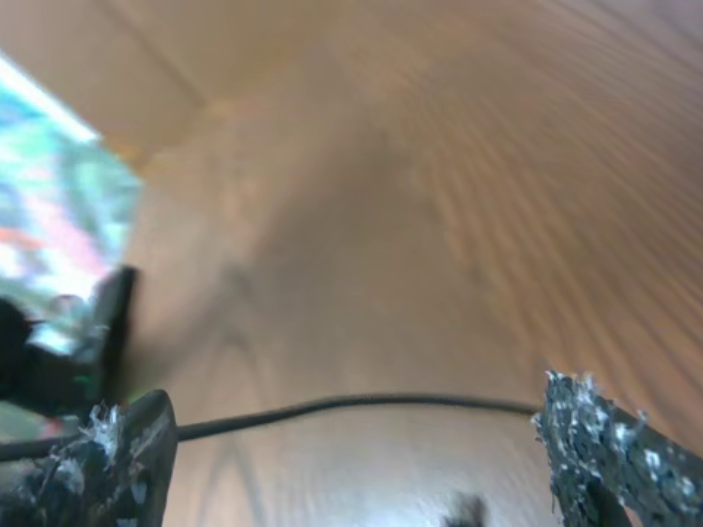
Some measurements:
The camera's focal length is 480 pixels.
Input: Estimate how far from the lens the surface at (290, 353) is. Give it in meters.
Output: 0.379
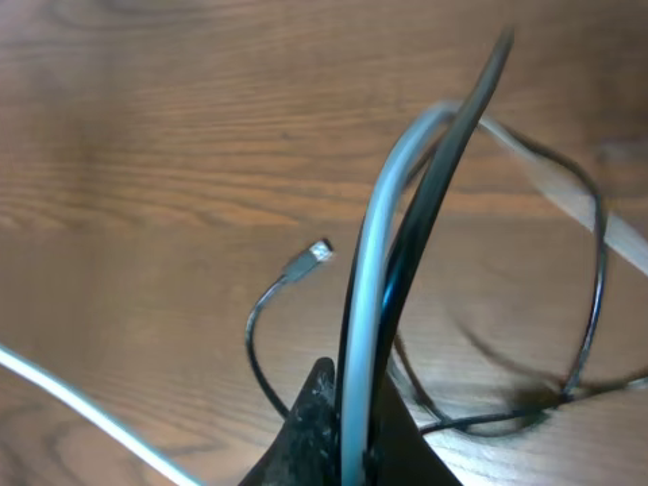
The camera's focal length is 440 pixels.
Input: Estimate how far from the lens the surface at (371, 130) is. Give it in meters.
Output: 0.333
